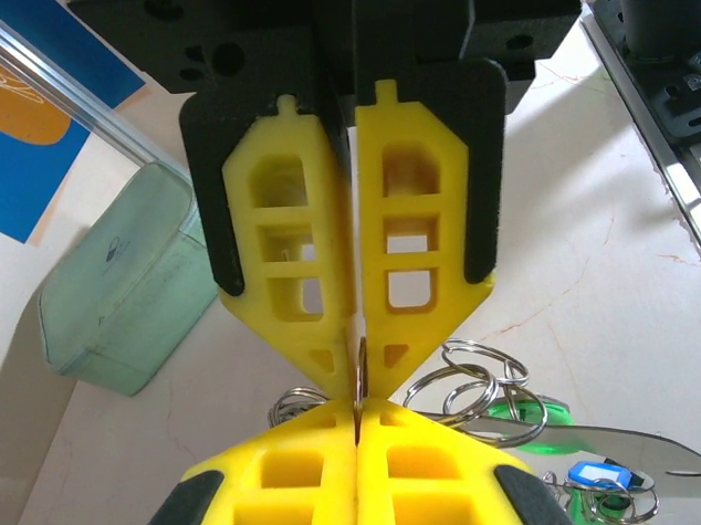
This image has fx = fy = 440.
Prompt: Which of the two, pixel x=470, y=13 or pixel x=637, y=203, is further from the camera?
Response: Pixel x=637, y=203

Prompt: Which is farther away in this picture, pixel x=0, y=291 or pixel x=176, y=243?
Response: Pixel x=0, y=291

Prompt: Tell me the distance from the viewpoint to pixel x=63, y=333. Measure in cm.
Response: 47.8 centimeters

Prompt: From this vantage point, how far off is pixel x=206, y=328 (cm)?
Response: 48.9 centimeters

